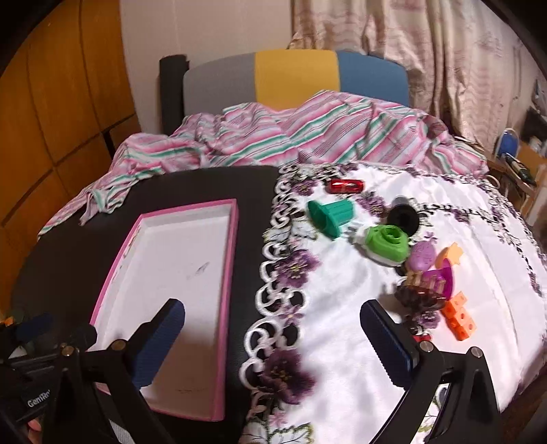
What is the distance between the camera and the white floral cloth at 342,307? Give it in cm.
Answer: approximately 21.9 cm
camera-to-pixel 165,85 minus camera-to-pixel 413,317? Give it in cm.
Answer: approximately 62.1 cm
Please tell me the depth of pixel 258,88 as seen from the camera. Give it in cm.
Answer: approximately 77.4 cm
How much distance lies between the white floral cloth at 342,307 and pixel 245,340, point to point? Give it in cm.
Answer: approximately 11.3 cm
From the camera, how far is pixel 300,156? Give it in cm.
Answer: approximately 62.2 cm
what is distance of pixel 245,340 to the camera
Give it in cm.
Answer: approximately 20.5 cm
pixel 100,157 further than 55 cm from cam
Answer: yes
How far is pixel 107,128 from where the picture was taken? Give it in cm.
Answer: approximately 80.3 cm
